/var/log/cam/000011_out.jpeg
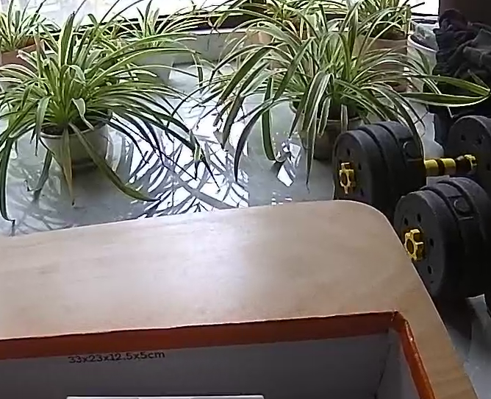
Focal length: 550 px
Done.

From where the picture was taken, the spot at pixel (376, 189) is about 89.5 cm away.
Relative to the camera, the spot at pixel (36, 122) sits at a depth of 100.8 cm.
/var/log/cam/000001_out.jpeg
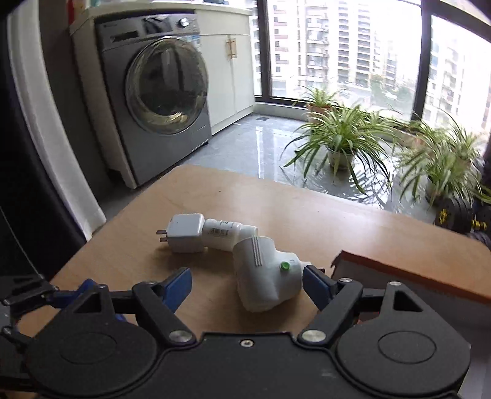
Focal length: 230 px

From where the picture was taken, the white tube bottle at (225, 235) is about 22.6 cm away.
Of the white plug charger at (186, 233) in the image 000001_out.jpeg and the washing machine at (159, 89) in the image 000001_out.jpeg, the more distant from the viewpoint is the washing machine.
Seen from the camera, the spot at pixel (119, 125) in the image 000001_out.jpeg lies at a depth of 79.3 cm.
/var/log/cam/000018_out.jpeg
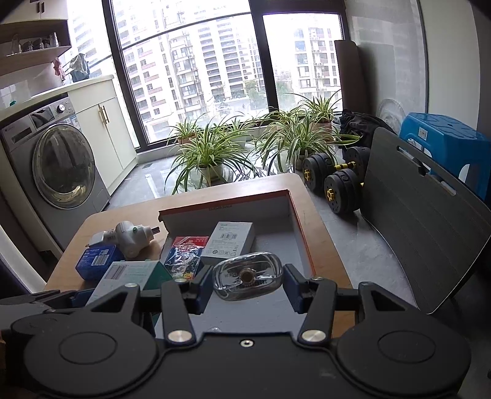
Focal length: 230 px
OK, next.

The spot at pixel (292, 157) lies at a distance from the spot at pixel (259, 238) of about 81.6 cm.
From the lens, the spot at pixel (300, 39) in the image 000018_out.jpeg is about 138.4 cm away.
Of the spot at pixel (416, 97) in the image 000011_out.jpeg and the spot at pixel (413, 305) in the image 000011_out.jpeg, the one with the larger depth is the spot at pixel (416, 97) in the image 000011_out.jpeg.
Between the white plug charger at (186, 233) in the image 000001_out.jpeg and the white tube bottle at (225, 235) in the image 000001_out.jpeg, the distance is 4.3 cm.
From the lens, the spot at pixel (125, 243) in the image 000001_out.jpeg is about 26.3 cm away.
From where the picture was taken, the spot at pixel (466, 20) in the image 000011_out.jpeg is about 129.7 cm away.
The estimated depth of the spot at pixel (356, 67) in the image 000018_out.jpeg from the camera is 123.8 cm.
